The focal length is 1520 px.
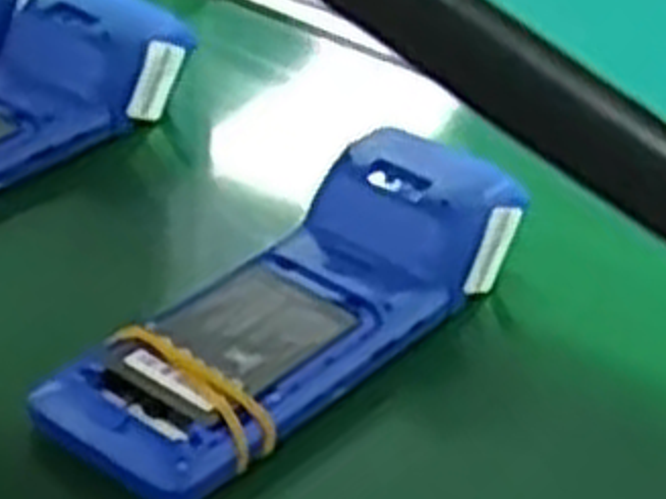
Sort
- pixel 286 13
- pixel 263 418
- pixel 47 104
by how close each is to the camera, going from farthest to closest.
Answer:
pixel 286 13 > pixel 47 104 > pixel 263 418

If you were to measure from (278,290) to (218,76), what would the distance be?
43.8 cm

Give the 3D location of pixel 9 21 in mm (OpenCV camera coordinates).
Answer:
(-166, -117, 788)

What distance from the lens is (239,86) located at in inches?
40.81

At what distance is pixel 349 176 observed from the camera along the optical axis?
2.187 feet

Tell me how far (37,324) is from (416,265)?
24.5 cm

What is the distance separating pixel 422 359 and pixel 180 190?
0.20 m

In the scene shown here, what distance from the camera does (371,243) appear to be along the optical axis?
2.127ft

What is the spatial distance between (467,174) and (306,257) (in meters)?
0.08

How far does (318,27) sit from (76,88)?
28.7 centimetres

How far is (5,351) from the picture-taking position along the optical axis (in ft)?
2.58

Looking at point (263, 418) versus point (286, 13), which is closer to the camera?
point (263, 418)

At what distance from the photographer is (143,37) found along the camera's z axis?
29.62 inches

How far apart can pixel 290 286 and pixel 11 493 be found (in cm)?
13.6

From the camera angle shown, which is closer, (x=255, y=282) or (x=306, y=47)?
(x=255, y=282)

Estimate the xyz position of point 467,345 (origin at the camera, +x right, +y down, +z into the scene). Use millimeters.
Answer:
(61, 43, 688)

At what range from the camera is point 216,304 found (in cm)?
61.5

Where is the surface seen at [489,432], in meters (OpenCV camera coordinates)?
(0.062, 0.073, 0.602)

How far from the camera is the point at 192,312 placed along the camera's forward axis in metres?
0.62

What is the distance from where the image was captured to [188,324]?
24.07 inches

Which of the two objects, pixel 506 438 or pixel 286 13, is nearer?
pixel 506 438

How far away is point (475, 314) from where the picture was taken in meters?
0.69

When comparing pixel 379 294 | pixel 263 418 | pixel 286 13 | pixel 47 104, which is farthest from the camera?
pixel 286 13
